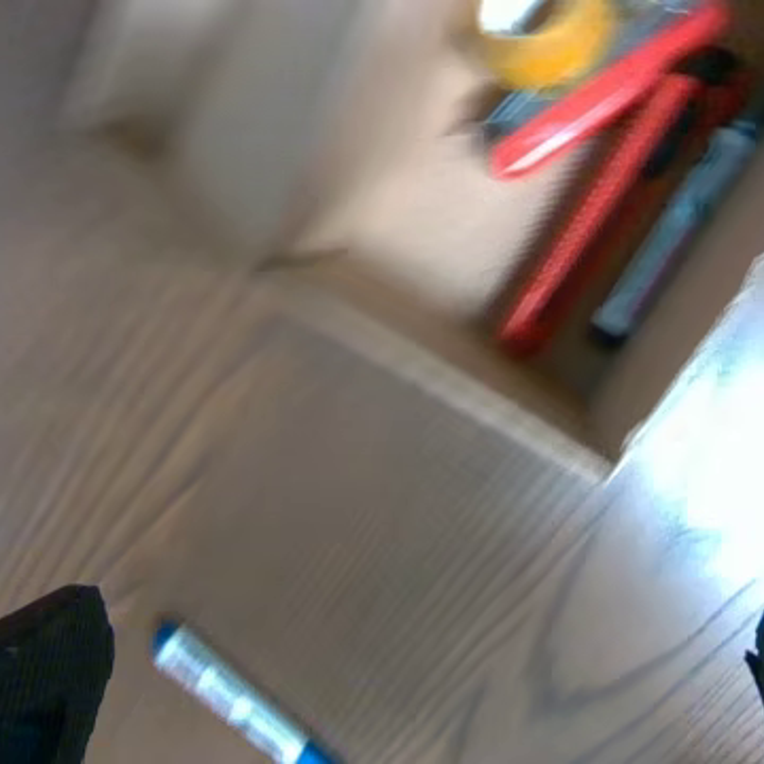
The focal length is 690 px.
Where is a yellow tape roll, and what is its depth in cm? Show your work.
Position in the image: (540, 60)
Edges: (480, 44), (610, 44)
Apparent size = 610 - 480 = 130 px
Real size ≈ 5.0 cm
Distance = focal length × real size / apparent size = 690 × 5.0 / 130 = 26.5 cm
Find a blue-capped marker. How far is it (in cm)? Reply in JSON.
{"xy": [187, 661], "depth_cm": 37.0}
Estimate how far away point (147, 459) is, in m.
0.36
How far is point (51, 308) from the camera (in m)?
0.35
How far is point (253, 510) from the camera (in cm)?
35.9
